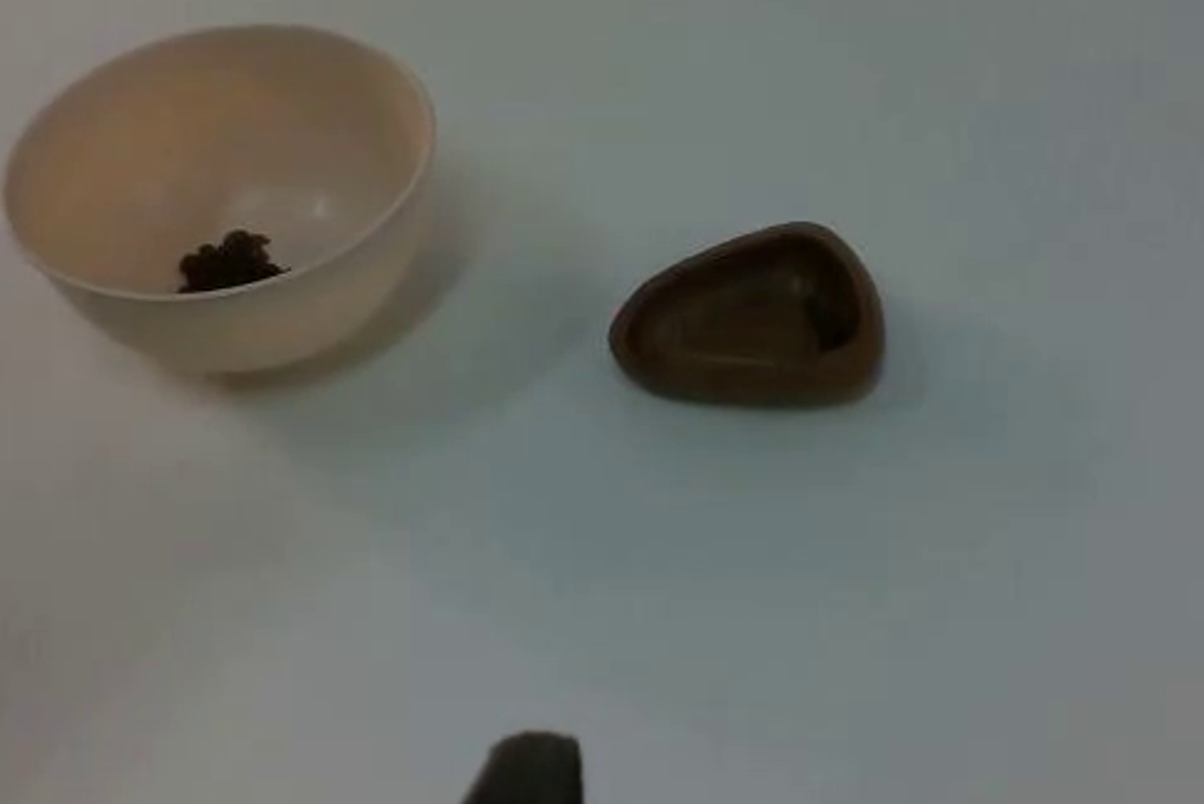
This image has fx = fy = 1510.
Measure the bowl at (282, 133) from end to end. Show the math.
True span ≈ 13.8 cm
Endpoints: (6, 199), (424, 199)
Span in pixels = 424 - 6 = 418 px
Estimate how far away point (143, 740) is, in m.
0.445
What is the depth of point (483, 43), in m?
0.670
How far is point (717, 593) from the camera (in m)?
0.471
